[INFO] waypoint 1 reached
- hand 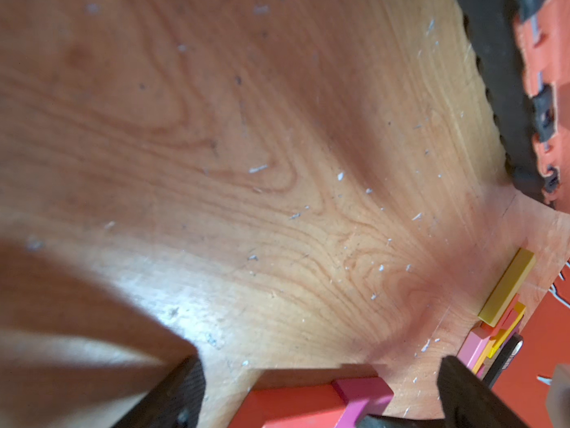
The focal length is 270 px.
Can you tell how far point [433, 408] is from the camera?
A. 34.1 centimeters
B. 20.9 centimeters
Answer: A
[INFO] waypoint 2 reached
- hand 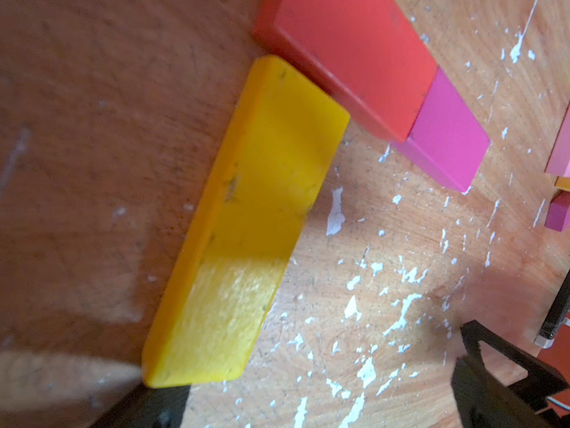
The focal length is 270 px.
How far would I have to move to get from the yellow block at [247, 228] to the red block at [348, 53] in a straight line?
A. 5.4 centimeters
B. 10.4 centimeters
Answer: A
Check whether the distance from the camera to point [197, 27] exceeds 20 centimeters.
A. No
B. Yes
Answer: A
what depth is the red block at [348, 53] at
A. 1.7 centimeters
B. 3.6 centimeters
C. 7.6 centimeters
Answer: C
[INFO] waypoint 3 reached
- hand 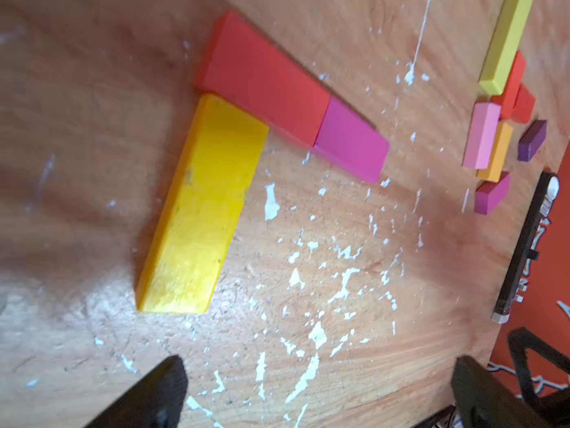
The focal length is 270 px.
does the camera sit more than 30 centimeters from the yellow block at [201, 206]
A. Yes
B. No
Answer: B
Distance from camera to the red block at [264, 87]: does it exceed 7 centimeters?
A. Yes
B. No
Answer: A
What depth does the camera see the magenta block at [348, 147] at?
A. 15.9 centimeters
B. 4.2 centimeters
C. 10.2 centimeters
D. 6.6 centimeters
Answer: A
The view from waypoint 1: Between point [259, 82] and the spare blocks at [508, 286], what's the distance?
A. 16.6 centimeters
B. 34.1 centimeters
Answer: B
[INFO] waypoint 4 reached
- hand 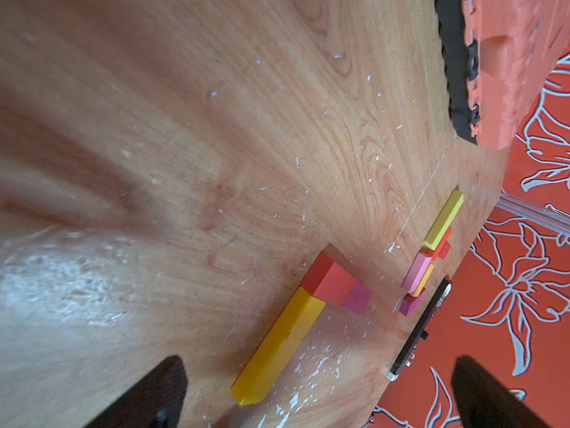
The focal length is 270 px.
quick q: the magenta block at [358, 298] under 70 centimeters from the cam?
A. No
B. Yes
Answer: B
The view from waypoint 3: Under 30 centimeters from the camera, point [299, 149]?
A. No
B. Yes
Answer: B
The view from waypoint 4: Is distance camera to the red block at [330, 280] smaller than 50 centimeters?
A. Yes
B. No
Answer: A
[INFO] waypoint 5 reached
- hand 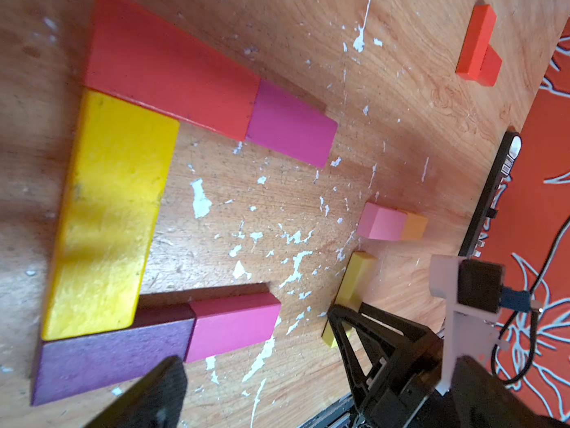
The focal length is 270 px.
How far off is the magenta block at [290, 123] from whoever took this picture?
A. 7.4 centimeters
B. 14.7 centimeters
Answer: B
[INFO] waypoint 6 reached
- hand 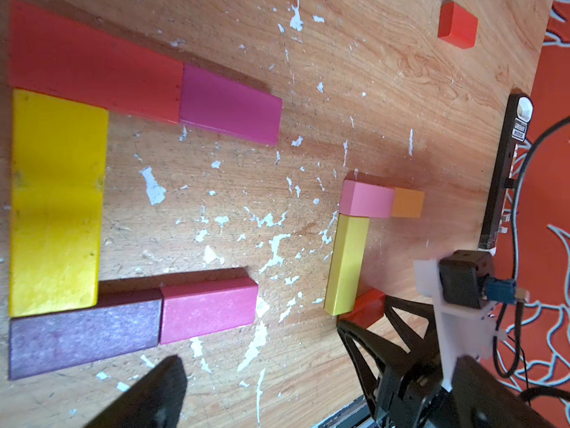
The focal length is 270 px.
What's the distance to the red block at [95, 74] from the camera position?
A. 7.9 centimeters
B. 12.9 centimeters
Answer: B
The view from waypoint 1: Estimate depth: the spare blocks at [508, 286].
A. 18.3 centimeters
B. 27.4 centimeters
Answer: B
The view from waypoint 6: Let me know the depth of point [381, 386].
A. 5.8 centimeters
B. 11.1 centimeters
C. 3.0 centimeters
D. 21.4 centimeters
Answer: D
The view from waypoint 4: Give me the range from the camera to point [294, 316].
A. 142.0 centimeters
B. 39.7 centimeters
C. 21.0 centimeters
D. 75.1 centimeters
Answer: C
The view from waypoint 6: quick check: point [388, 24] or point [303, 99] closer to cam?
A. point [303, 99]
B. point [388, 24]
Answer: A
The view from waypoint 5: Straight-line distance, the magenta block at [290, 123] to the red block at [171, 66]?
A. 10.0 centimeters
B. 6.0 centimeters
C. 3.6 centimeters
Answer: B
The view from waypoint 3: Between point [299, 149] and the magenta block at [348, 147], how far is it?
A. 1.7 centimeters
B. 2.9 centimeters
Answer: B
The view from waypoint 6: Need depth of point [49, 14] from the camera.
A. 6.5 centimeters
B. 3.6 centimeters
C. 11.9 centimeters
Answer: C
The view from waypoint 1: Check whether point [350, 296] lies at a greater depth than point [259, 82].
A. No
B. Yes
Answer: B
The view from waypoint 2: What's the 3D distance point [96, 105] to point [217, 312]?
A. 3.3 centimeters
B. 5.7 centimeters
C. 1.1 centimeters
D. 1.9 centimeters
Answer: B
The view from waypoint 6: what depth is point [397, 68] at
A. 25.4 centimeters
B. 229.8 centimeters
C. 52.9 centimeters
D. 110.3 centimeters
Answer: A
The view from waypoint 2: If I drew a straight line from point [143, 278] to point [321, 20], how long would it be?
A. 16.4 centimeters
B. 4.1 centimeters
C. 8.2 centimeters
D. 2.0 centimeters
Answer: C
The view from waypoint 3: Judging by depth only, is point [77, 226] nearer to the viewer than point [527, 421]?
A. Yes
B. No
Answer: B
